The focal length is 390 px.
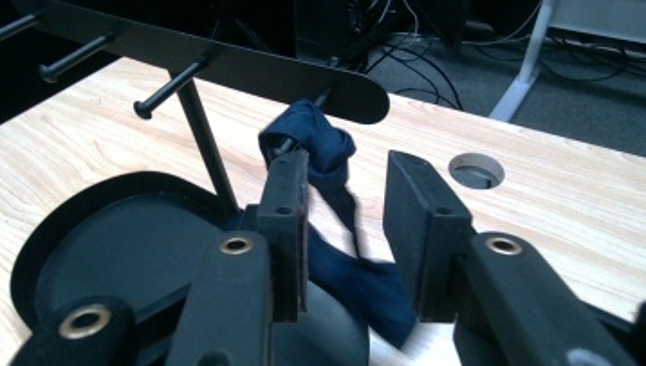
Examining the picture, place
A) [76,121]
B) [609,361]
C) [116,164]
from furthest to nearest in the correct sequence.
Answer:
[76,121]
[116,164]
[609,361]

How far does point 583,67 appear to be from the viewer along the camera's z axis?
1.56 m

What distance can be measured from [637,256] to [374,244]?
19.3 cm

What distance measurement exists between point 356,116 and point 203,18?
1534 millimetres

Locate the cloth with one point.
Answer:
(331, 190)

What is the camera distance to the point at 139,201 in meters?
0.37

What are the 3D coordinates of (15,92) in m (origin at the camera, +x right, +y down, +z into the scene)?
(-0.735, -0.215, 0.908)

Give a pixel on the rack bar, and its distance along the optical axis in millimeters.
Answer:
(204, 53), 177 millimeters

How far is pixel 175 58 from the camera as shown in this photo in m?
0.19

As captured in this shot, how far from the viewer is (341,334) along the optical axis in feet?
0.88

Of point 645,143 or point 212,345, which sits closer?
point 212,345

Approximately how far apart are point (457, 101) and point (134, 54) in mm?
1425

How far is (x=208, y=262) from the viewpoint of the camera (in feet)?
0.22

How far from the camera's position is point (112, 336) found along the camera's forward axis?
0.05 meters

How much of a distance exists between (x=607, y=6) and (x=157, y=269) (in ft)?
4.85

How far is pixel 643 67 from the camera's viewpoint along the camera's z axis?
152.9 centimetres

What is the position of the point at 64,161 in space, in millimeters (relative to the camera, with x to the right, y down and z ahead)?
(-290, -24, 430)

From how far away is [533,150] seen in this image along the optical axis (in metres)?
0.38

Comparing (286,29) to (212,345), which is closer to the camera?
(212,345)
